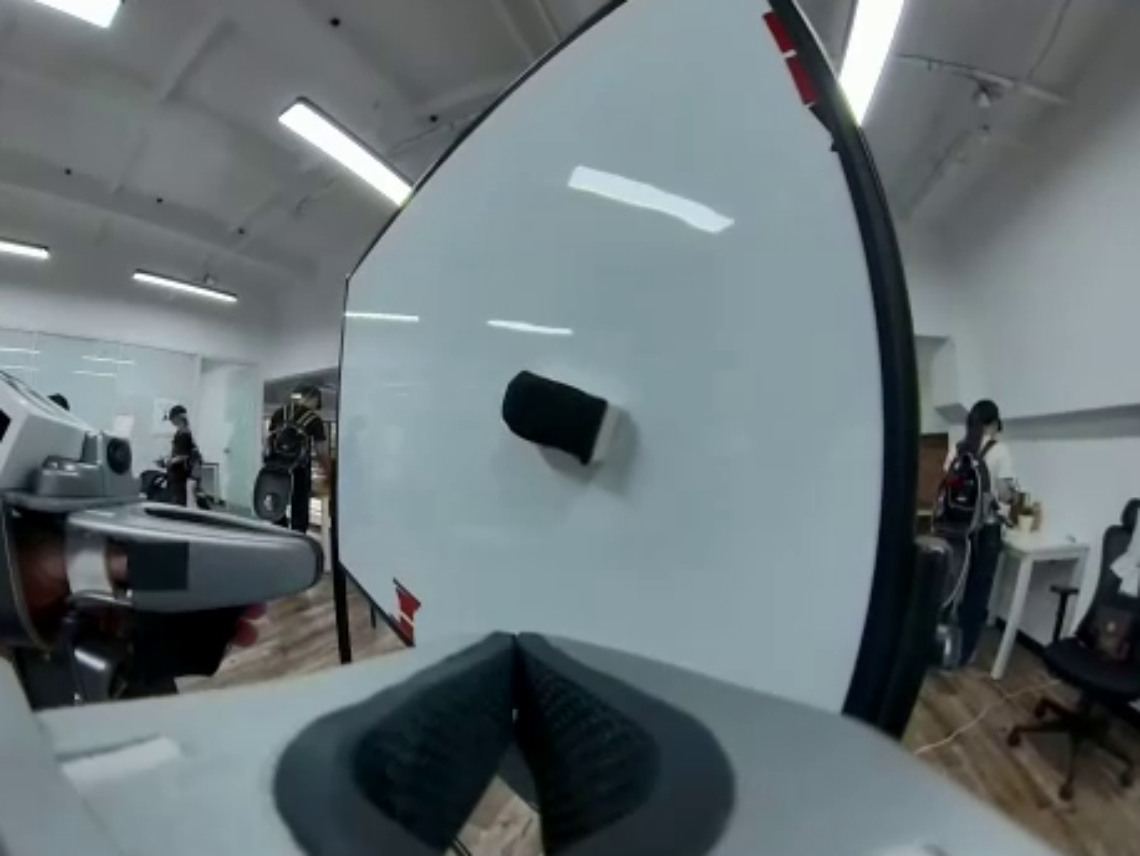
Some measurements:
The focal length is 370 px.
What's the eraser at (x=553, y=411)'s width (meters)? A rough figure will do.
0.06 m

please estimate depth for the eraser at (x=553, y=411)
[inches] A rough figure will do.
12 in

